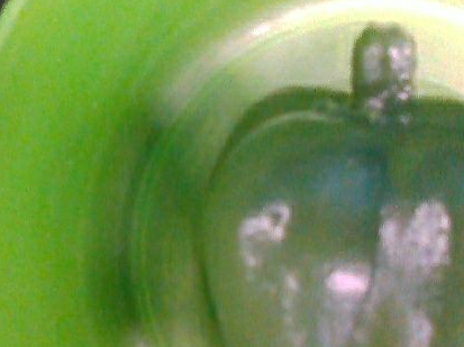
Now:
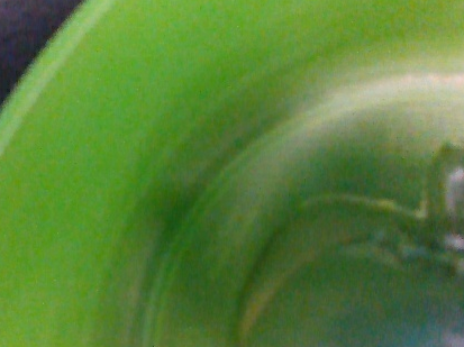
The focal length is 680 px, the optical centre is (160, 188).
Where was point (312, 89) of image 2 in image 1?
[273, 9]
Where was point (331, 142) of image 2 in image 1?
[291, 56]
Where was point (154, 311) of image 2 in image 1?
[142, 205]
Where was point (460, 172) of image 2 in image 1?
[373, 47]
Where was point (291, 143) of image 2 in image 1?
[256, 57]
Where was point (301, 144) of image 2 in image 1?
[265, 58]
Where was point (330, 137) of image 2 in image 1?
[290, 52]
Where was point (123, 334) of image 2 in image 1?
[115, 223]
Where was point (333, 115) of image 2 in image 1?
[291, 32]
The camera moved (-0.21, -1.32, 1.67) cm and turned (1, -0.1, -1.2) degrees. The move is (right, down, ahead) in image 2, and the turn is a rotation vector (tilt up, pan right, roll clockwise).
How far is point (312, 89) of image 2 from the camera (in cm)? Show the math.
Match in image 1: (273, 9)
Lens distortion: small
With the camera's turn undone = (273, 9) rotated by (-1, 0.1, 1.2) degrees = (277, 24)
Shift in y = 24 - 89 = -65 px
Pixels from centre = 24 - 188 = -164 px
Depth = (focal length × move down - pixels from centre × move ahead) / shift = (680 × (-1.32) - (-164) × 1.67) / (-65) = (-897.6 - (-273.88)) / (-65) = -623.72 / (-65) = 9.6 cm
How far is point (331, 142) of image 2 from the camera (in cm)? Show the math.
Match in image 1: (291, 56)
Lens distortion: small
With the camera's turn undone = (291, 56) rotated by (-1, 0.1, 1.2) degrees = (294, 71)
Shift in y = 71 - 142 = -71 px
Pixels from centre = 71 - 188 = -117 px
Depth = (focal length × move down - pixels from centre × move ahead) / shift = (680 × (-1.32) - (-117) × 1.67) / (-71) = (-897.6 - (-195.39)) / (-71) = -702.21 / (-71) = 9.9 cm
